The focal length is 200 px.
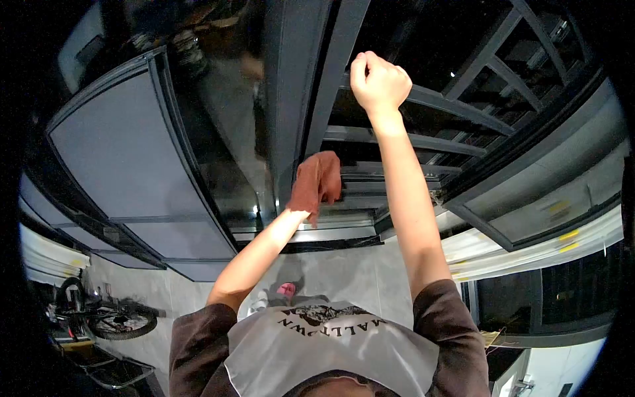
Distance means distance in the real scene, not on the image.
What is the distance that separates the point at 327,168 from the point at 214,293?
307 mm

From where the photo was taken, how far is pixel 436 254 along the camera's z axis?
0.826 ft

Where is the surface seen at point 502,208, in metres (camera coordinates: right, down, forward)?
(0.703, 0.019, 0.594)

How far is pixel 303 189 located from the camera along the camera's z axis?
1.069 ft

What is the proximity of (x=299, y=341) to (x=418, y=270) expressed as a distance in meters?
0.184

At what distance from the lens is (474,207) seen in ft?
2.090

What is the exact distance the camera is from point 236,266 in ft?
0.981

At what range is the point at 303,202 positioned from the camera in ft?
1.079

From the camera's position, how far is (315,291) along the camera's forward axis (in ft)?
3.989

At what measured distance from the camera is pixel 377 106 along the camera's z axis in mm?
254

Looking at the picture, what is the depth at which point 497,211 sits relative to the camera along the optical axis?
614 mm

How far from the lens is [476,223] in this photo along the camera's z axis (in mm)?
688

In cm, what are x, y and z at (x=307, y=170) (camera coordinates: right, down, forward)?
(-3.4, -5.4, 32.7)

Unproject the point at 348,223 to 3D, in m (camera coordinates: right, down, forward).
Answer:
(0.118, 0.116, 1.222)
